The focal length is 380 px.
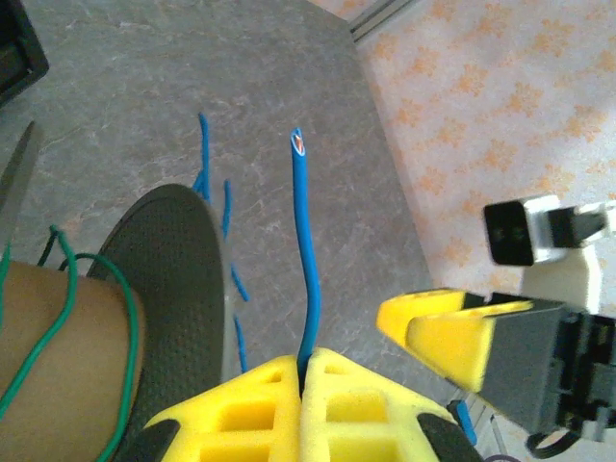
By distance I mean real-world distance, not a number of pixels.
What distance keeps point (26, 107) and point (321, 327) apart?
34.8 centimetres

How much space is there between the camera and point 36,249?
25.8 centimetres

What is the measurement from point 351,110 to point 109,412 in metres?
0.594

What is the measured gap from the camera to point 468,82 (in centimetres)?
66.6

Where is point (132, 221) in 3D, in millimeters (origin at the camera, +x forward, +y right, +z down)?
(199, -90, -5)

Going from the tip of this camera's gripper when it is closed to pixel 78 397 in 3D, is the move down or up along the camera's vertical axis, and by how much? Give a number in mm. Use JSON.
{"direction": "down", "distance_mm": 25}

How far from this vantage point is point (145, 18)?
37.9 centimetres

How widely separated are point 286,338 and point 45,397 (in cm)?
28.7

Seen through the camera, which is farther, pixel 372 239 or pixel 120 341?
pixel 372 239

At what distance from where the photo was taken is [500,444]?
70.1cm

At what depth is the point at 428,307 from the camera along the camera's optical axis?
0.787 feet

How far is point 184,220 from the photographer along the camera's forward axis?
0.538 ft

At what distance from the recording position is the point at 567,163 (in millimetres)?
595

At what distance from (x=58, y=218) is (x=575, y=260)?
340 millimetres

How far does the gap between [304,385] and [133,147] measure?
316 mm

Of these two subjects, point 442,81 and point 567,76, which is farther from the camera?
point 442,81

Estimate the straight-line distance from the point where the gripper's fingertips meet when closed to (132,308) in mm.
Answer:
97

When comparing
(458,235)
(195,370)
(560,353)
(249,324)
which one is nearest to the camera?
(195,370)

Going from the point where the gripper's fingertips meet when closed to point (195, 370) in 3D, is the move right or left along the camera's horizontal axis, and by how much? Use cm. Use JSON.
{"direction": "left", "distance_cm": 3.8}

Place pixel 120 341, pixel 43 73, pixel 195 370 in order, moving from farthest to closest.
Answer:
pixel 43 73 > pixel 120 341 > pixel 195 370

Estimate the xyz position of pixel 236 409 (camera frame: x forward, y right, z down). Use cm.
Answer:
(7.2, -1.3, 3.4)

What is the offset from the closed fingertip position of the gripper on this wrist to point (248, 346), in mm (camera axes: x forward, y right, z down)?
(270, -54, 75)

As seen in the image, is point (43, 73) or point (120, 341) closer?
point (120, 341)

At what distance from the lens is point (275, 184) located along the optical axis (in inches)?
17.85

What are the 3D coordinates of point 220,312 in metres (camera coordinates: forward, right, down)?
(0.129, -0.028, 0.027)

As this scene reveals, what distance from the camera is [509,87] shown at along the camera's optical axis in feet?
2.060

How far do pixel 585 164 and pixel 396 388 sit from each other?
67.2 cm
